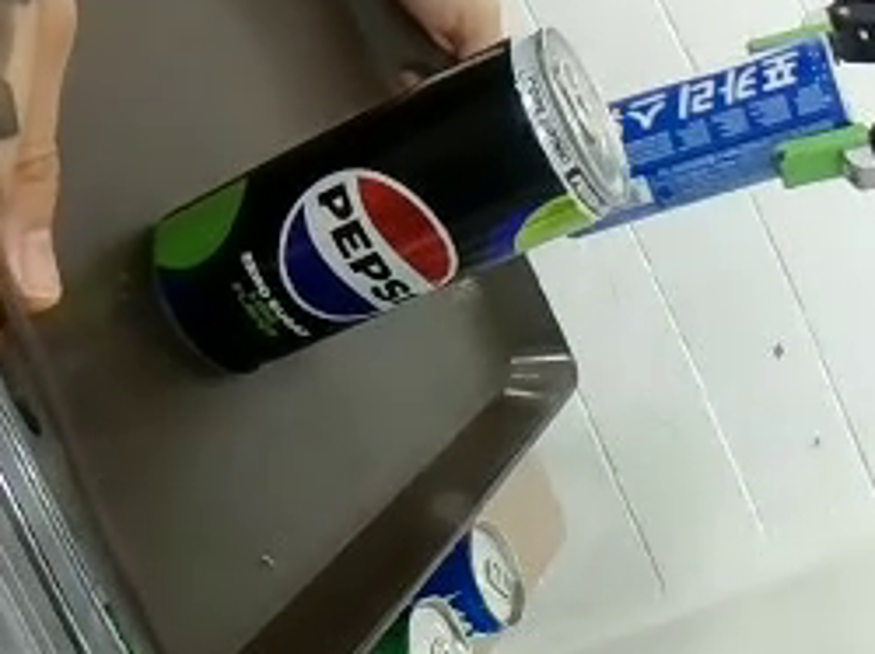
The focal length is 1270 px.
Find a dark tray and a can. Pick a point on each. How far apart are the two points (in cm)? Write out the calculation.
Dark tray: pixel (271, 508), depth ≈ 42.4 cm
Can: pixel (404, 197), depth ≈ 35.9 cm
Gap in the image plane ≈ 10.2 cm
Depth gap = 42.4 − 35.9 = 6.5 cm
Straight-line distance = √(gap in the image plane² + depth gap²) = √(10.2² + 6.5²) = 12.1 cm
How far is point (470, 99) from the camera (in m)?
0.348
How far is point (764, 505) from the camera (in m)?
1.818
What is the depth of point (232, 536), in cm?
40.0
